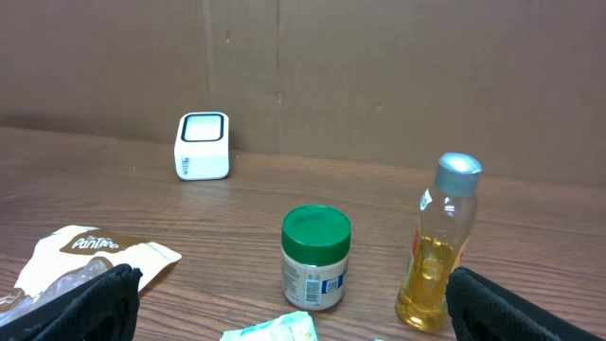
Measure the surface at (216, 311) to the surface at (21, 36), straight line. Give it in cm. Roughly is fine. Tell me briefly.
Straight-line distance, the surface at (216, 311) to the surface at (21, 36): 78cm.
Who's closer to the camera, the surface at (21, 36) or the surface at (456, 86)? Answer in a sentence.
Between the surface at (21, 36) and the surface at (456, 86), the one closer to the camera is the surface at (456, 86).
From the camera, how far is the surface at (567, 127) in cm? Roughly is fine. Answer in a sentence.
The z-distance from the camera to the surface at (567, 127) is 52cm.
between the surface at (181, 255) and the surface at (216, 311) which is further from camera
Answer in a sentence.
Given the surface at (181, 255) and the surface at (216, 311), the farther one from the lens is the surface at (181, 255).
